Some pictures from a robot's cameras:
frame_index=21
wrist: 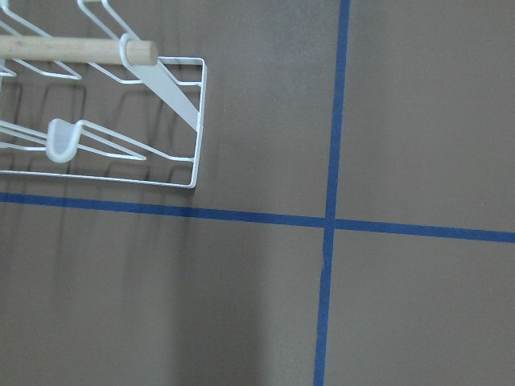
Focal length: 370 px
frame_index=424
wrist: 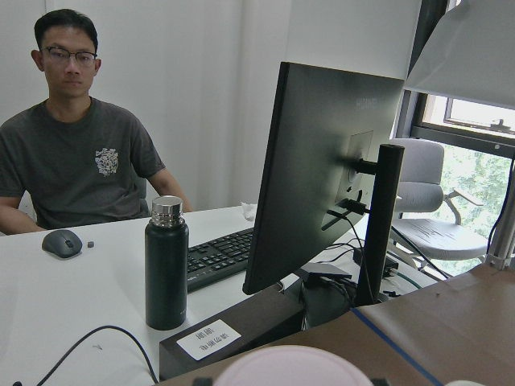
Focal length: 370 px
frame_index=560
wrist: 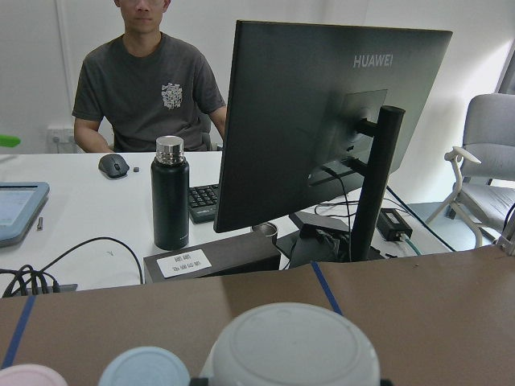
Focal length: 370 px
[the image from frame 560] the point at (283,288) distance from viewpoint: 0.54 meters
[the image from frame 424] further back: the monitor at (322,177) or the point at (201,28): The point at (201,28)
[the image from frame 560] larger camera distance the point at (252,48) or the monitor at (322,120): The monitor at (322,120)
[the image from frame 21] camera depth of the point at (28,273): 0.38 meters
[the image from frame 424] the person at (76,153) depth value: 1.24 meters
